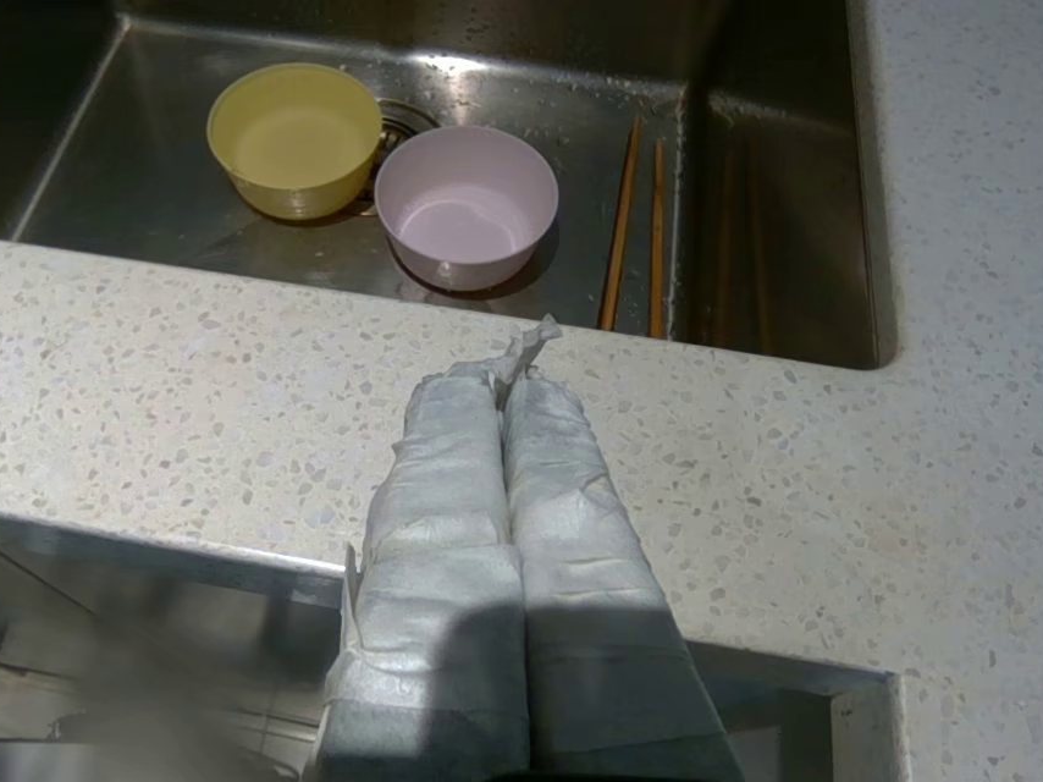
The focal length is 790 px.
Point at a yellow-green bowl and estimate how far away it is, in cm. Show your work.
Position in the image: (294, 133)
Endpoints: (255, 69), (347, 206)
Size in the image = sqrt((347 - 255)**2 + (206 - 69)**2) = 165 px
Actual size ~ 12.2 cm
Distance = focal length * actual size / size in the image = 790 * 12.2 / 165 = 58.4 cm
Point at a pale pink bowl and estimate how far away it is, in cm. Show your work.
Position in the image: (464, 203)
Endpoints: (377, 208), (557, 208)
Size in the image = 557 - 377 = 180 px
Actual size ~ 12.1 cm
Distance = focal length * actual size / size in the image = 790 * 12.1 / 180 = 53.1 cm
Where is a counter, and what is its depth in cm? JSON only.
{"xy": [121, 379], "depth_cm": 26.2}
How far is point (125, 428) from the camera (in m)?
0.254
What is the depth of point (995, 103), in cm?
30.7
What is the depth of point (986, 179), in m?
0.290
